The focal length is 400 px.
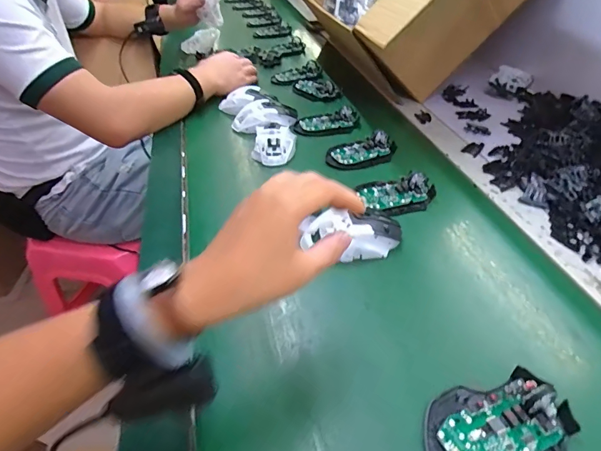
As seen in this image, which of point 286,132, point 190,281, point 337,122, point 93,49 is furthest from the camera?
point 93,49

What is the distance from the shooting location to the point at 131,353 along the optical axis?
246mm

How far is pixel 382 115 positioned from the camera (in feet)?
2.43

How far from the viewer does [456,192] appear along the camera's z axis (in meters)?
0.55

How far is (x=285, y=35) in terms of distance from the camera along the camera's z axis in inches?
44.23

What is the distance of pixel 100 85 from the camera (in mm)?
626

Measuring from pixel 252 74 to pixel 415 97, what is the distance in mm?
335

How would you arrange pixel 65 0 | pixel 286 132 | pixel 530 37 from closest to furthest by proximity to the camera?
pixel 286 132
pixel 530 37
pixel 65 0

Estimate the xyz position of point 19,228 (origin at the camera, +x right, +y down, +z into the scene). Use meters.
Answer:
(-0.591, 0.007, 0.848)

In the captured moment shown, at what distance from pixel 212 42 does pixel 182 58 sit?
101 millimetres

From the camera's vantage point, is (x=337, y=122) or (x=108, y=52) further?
(x=108, y=52)

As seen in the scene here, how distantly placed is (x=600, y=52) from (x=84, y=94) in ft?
2.85

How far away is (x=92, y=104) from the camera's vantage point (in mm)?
628

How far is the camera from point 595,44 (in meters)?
0.71

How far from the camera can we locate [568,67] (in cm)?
75.8

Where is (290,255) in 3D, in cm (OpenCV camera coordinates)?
(-0.7, 1.9, 26.1)

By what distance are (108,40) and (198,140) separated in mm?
559

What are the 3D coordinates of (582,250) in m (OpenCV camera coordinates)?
(0.319, 0.028, 0.456)

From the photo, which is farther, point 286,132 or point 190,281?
point 286,132

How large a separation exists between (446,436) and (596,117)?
1.873ft

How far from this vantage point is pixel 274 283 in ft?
0.86

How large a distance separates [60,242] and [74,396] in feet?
2.49

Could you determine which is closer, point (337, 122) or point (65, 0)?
point (337, 122)
